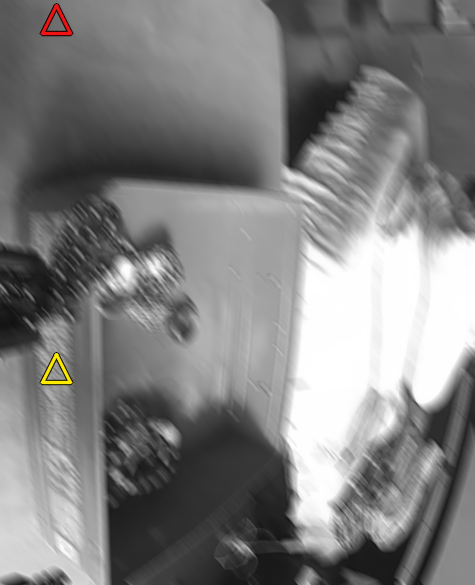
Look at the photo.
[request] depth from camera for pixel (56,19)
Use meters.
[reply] About 0.19 m.
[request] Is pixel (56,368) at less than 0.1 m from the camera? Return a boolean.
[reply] False
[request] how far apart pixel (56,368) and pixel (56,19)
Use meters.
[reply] About 0.20 m.
